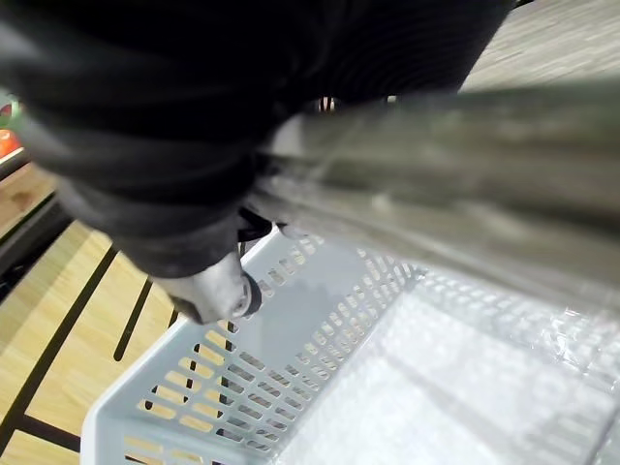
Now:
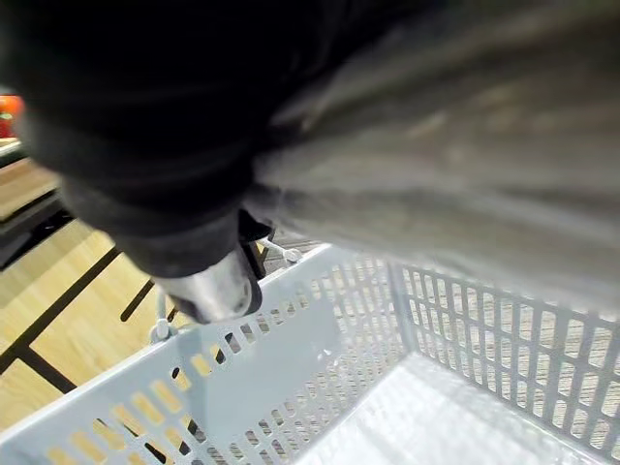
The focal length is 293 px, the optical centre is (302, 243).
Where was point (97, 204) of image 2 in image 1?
on the gripper
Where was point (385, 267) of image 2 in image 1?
hidden
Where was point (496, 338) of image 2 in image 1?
hidden
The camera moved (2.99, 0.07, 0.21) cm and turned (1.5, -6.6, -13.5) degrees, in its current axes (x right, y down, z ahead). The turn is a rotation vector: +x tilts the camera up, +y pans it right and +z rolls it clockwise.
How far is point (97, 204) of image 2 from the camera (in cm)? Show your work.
Same point in image 1: it moves with the camera, so can't triangulate
Depth by eye ≈ 6.5 cm
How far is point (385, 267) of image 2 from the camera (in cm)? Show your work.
Same point in image 1: hidden, so can't triangulate
Depth by eye ≈ 29.1 cm
